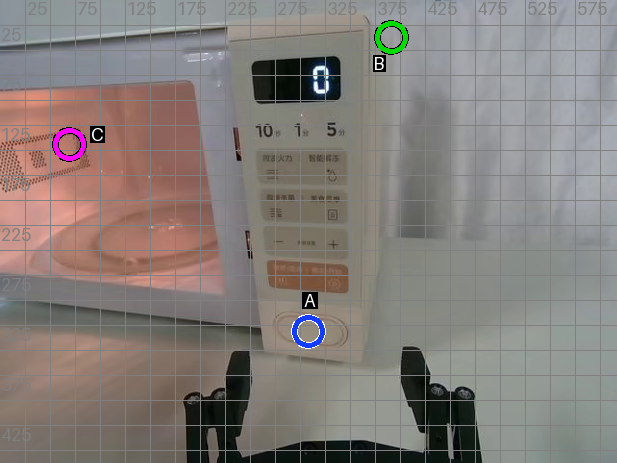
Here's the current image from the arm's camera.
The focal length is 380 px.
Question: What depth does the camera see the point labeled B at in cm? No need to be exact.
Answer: 52 centimeters

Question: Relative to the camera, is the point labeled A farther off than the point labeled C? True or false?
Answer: False

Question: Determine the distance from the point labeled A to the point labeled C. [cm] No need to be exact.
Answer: 44 centimeters

